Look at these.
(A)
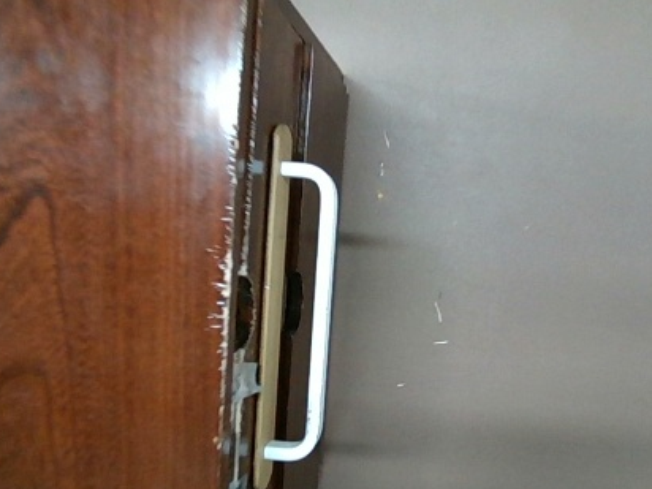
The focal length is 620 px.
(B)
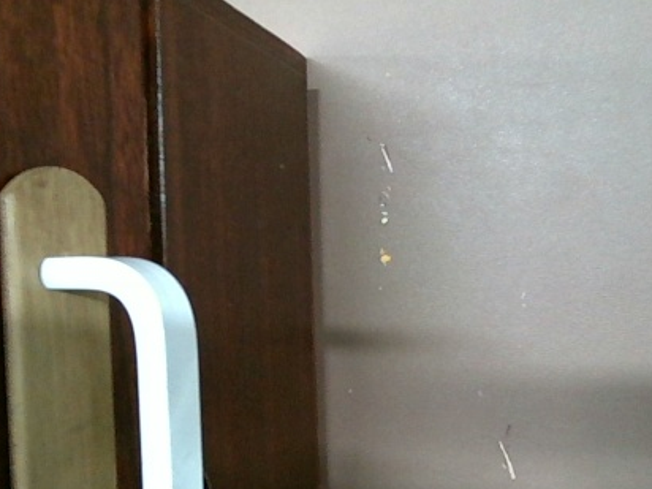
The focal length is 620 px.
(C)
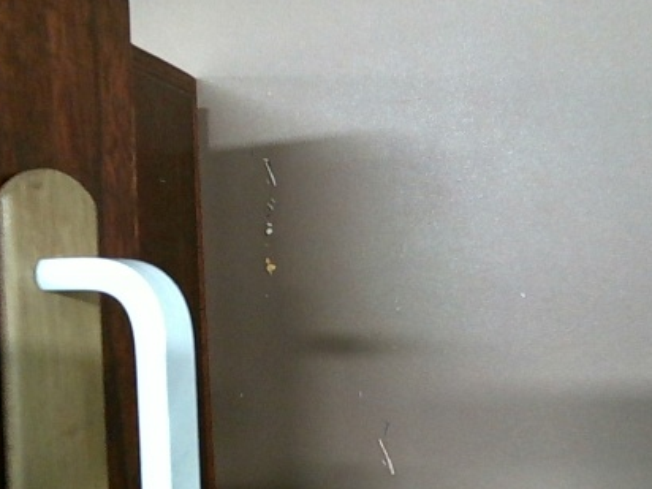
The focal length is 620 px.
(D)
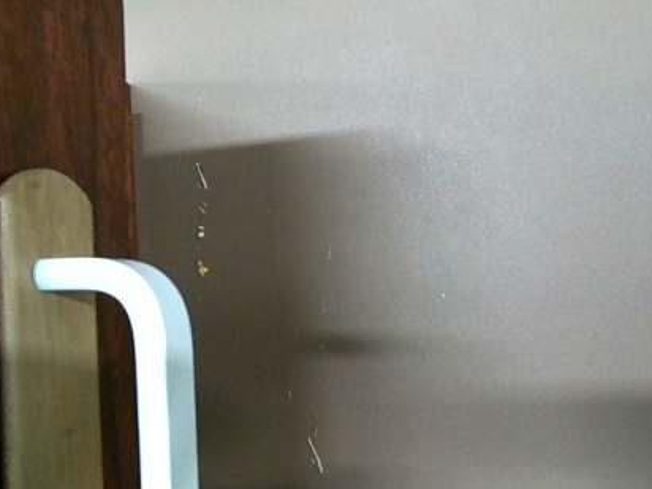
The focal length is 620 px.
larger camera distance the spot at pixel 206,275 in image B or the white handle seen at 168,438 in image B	the spot at pixel 206,275 in image B
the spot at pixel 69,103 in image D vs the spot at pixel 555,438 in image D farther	the spot at pixel 555,438 in image D
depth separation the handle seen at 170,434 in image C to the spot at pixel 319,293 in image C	149 millimetres
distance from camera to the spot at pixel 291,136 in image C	293 millimetres
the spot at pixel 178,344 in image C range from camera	141 millimetres
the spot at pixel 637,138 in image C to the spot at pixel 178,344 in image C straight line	197 millimetres
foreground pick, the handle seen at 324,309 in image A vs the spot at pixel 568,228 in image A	the handle seen at 324,309 in image A
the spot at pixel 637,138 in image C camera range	238 millimetres
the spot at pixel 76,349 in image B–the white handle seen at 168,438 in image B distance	37 millimetres
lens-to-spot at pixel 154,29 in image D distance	316 millimetres
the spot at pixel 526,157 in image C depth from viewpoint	253 millimetres
